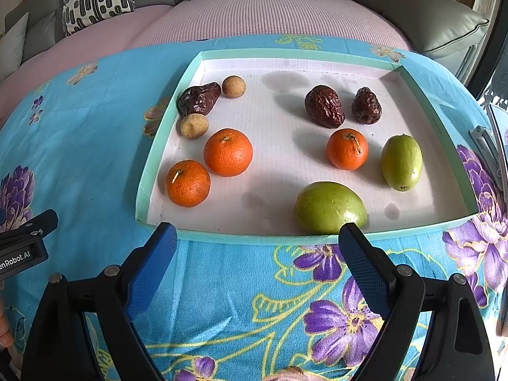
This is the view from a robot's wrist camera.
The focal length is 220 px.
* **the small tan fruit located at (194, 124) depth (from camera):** 191 millimetres
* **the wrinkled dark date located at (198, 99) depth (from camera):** 198 millimetres
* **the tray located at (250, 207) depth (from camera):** 167 millimetres
